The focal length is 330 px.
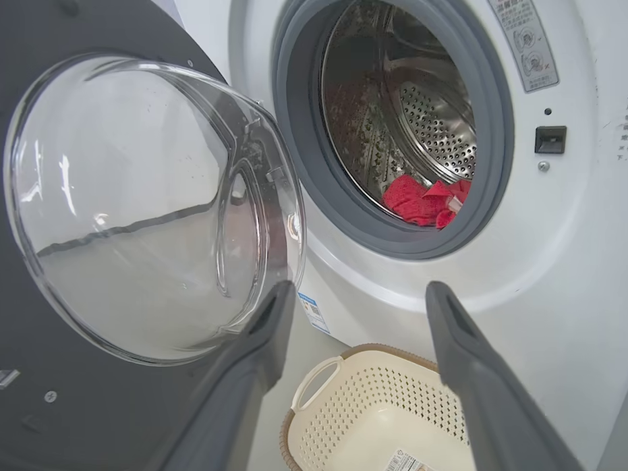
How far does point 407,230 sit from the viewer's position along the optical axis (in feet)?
1.477

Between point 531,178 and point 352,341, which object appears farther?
point 352,341

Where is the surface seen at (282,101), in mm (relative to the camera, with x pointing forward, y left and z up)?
(442, 40, 176)

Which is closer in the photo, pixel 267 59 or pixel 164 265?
pixel 164 265

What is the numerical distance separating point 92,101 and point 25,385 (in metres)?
0.186

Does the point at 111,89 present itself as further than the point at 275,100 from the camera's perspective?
No

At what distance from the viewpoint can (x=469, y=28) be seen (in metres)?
0.237

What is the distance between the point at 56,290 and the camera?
21.3 cm

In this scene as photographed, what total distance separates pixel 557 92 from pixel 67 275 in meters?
0.349

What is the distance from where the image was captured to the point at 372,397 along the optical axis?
54.6cm

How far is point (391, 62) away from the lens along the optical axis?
601 millimetres

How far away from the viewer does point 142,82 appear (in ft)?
0.926

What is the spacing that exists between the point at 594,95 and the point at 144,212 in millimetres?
330

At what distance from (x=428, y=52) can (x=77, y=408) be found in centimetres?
65.0

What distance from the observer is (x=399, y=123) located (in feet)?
2.107

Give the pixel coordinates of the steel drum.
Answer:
(438,129)

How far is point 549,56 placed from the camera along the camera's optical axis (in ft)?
0.682

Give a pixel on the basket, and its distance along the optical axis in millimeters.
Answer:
(378, 413), 542 millimeters

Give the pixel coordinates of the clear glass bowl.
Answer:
[141,204]

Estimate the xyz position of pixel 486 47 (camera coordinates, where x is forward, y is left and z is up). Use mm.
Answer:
(236, -130, 143)
